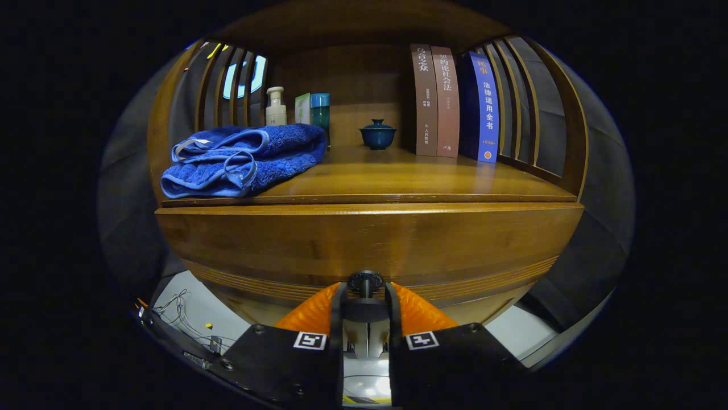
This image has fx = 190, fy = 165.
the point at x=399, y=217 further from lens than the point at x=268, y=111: no
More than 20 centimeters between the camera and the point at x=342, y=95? yes
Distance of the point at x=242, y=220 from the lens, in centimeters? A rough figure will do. ~11 centimeters
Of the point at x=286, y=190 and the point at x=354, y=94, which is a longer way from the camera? the point at x=354, y=94
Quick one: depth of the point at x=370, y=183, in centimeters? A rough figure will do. ~14 centimeters
